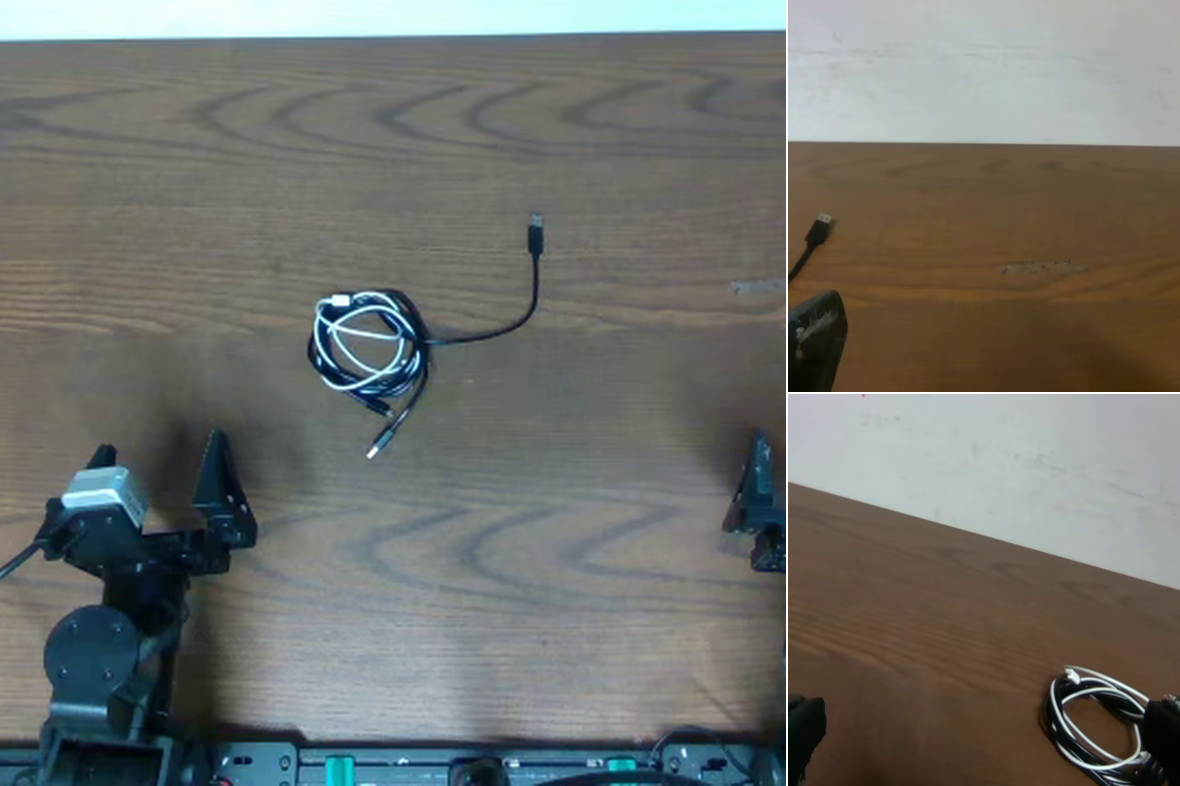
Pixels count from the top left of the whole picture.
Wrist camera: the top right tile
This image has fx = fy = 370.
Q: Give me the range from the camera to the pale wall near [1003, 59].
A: 53.8 cm
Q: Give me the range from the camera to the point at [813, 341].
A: 8.5 cm
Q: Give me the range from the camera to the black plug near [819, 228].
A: 39.9 cm
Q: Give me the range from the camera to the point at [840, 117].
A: 58.8 cm
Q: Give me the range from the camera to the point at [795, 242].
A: 39.4 cm
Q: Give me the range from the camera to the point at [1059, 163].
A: 54.3 cm
